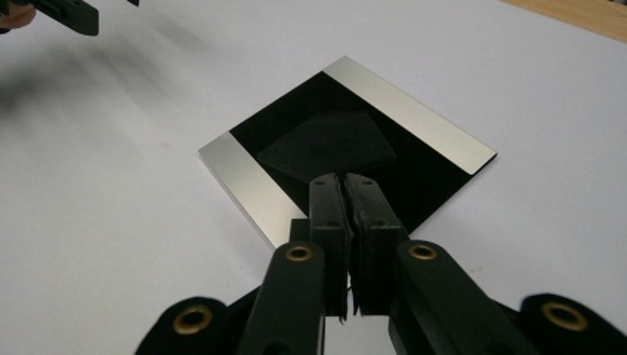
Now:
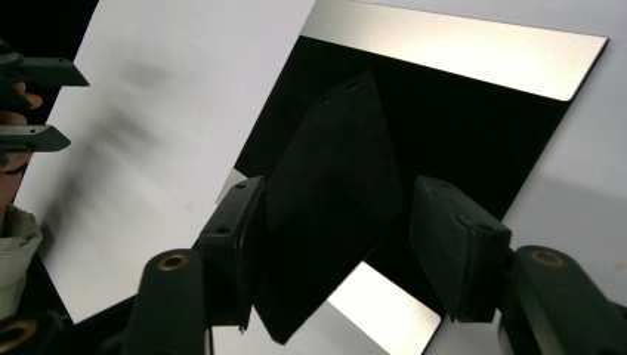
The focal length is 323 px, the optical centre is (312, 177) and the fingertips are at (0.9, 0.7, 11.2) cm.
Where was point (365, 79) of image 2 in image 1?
[364, 116]
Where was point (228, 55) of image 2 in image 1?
[258, 57]
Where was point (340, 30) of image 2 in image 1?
[352, 81]
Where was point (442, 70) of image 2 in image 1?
[410, 132]
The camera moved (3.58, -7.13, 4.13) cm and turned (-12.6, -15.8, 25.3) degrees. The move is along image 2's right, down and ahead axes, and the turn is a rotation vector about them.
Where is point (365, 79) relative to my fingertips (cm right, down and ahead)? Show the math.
Same point in image 1: (364, 116)
Lens distortion: small
Without the rotation = (364, 116) rotated by (12.6, 15.8, -25.3) degrees = (413, -9)
Shift in y = -9 − 79 = -88 px
Pixels from centre = -9 − 177 = -186 px
Depth = (focal length × move down − pixels from centre × move ahead) ÷ shift = (323 × (-7.13) − (-186) × 4.13) ÷ (-88) = (-2302.99 − (-768.18)) ÷ (-88) = -1534.81 ÷ (-88) = 17.4 cm
Right of the camera = (x − centre x) × depth ÷ focal length = (365 − 312) × 17.4 ÷ 323 = 2.9 cm
Down from the camera = (y − centre y) × depth ÷ focal length = (79 − 177) × 17.4 ÷ 323 = -5.3 cm
Offset = (right, down, depth) − fingertips = (2.9, -5.3, 17.4) − (0.9, 0.7, 11.2) = (2.0, -6.0, 6.2) cm
If I closed now, would that point be between the fingertips? no
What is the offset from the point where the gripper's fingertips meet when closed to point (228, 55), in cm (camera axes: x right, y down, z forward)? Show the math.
Same point in image 1: (258, 57)
Lens distortion: small
Without the rotation = (258, 57) rotated by (12.6, 15.8, -25.3) degrees = (278, -6)
Shift in y = -6 − 55 = -61 px
Pixels from centre = -6 − 177 = -183 px
Depth = (focal length × move down − pixels from centre × move ahead) ÷ shift = (323 × (-7.13) − (-183) × 4.13) ÷ (-61) = (-2302.99 − (-755.79)) ÷ (-61) = -1547.2 ÷ (-61) = 25.4 cm
Right of the camera = (x − centre x) × depth ÷ focal length = (228 − 312) × 25.4 ÷ 323 = -6.6 cm
Down from the camera = (y − centre y) × depth ÷ focal length = (55 − 177) × 25.4 ÷ 323 = -9.6 cm
Offset = (right, down, depth) − fingertips = (-6.6, -9.6, 25.4) − (0.9, 0.7, 11.2) = (-7.5, -10.3, 14.2) cm
If I closed now, would that point be between the fingertips? no
